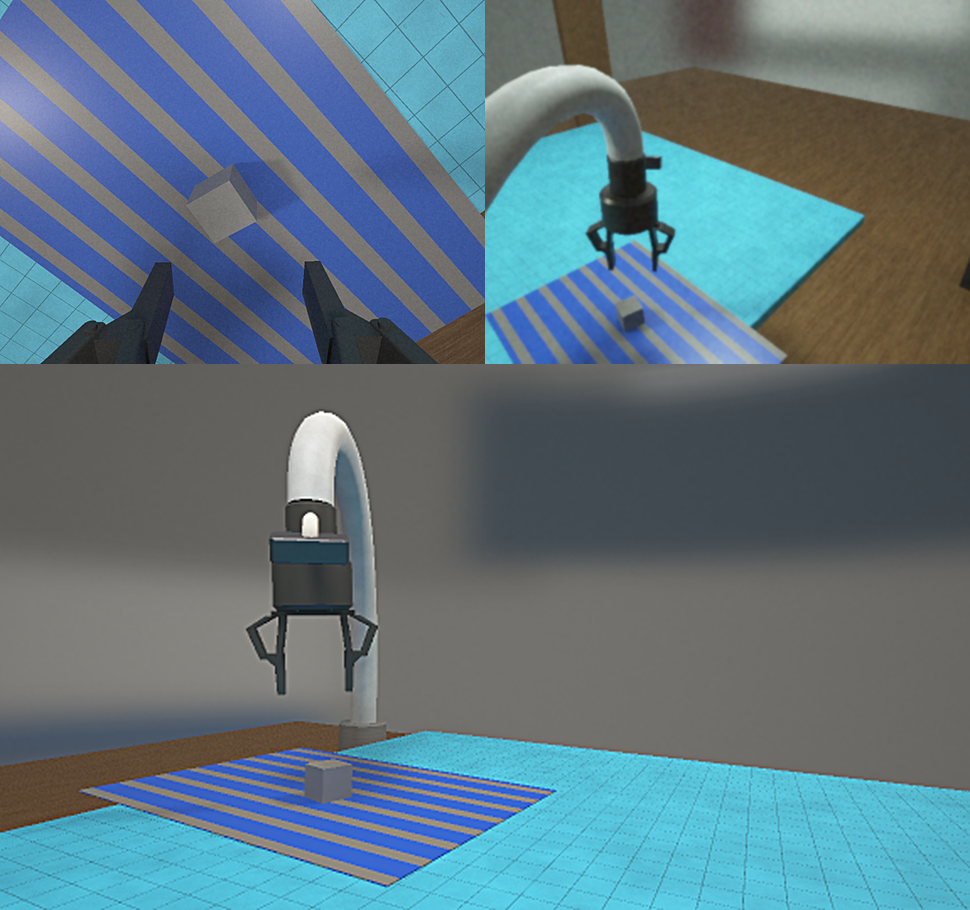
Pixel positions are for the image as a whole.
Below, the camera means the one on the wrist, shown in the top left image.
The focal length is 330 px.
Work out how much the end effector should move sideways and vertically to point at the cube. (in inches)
0.4 inches left and 0.1 inches up
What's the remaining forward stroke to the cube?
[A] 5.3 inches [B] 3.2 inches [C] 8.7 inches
[B] 3.2 inches
